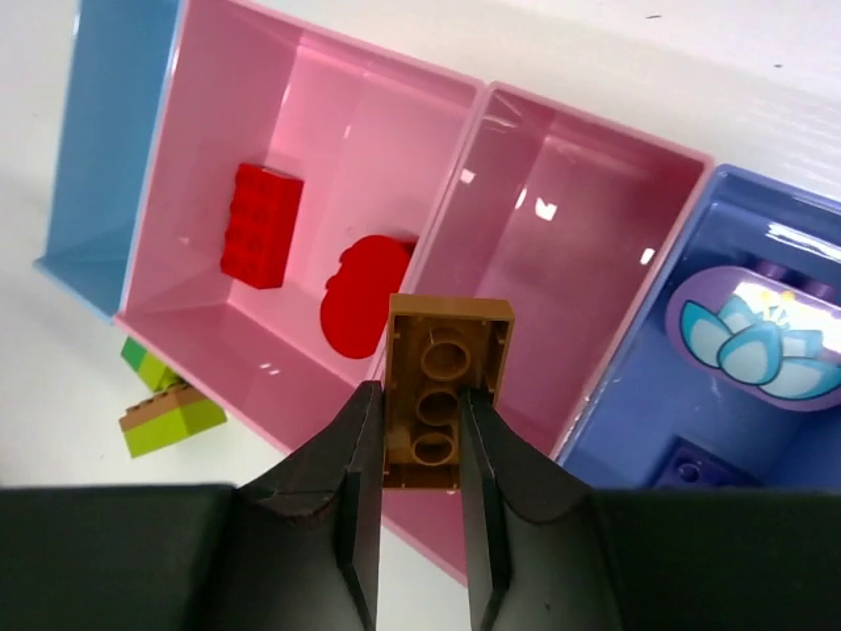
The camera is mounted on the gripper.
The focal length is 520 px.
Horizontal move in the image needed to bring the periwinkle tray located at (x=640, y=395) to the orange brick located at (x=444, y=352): left.
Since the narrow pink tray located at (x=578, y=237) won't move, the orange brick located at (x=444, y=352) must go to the right in the image to meet it.
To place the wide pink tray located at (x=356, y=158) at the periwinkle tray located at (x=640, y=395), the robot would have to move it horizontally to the right in the image.
